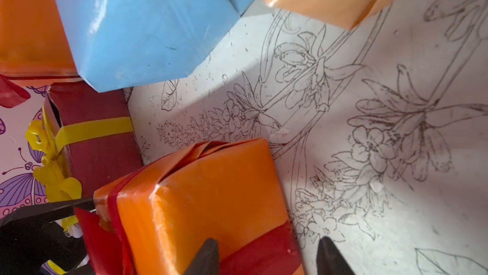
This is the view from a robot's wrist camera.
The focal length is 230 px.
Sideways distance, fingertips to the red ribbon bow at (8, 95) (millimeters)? 264 mm left.
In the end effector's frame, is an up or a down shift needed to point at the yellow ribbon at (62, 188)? Down.
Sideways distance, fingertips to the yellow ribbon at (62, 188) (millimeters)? 219 mm left.
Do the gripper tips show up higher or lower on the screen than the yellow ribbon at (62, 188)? Lower.
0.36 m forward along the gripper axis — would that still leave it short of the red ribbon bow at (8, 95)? No.
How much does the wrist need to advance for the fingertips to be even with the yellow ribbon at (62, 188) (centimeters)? ~12.6 cm.
